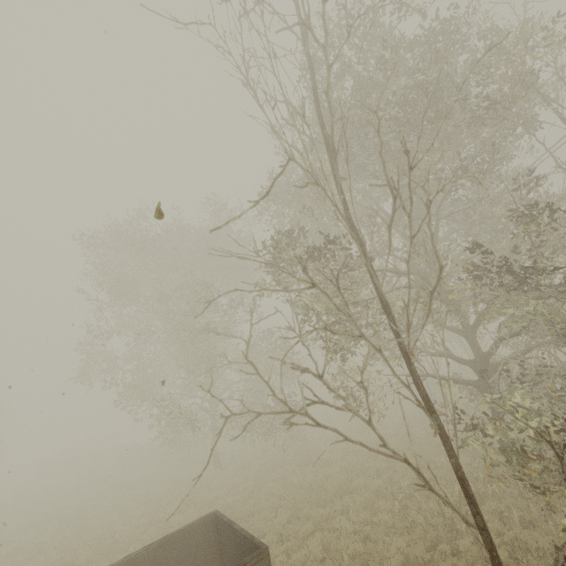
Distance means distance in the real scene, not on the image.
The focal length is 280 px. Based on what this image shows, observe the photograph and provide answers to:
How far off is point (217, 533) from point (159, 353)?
16.2 meters

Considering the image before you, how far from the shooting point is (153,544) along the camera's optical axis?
6.57m

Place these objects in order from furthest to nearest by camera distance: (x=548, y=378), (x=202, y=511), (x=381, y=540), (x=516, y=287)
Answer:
(x=202, y=511) → (x=548, y=378) → (x=381, y=540) → (x=516, y=287)

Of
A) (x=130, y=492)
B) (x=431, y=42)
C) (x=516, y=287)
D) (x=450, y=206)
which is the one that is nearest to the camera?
(x=516, y=287)

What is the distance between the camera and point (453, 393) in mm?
9156

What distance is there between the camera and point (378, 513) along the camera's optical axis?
9.14m

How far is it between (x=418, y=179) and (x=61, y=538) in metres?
24.5

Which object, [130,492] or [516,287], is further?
[130,492]

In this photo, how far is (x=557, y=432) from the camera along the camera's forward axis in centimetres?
600

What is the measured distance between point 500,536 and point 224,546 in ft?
24.0

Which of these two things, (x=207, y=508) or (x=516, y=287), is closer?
(x=516, y=287)

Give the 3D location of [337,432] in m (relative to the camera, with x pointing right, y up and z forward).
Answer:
(0.88, -2.40, 4.56)

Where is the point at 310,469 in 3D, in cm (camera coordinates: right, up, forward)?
(147, -985, 1498)

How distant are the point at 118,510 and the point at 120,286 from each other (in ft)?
41.5

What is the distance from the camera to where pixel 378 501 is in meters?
9.81

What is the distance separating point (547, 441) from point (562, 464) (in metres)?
0.26

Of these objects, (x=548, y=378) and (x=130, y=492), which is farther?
(x=130, y=492)

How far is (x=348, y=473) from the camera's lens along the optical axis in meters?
13.1

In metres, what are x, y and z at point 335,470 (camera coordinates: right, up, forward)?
(2.56, -9.11, 13.79)

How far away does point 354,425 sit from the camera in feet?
69.2

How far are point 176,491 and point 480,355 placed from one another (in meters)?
16.9

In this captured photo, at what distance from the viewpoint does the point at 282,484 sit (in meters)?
14.4

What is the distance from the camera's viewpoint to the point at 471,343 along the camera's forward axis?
10352 millimetres
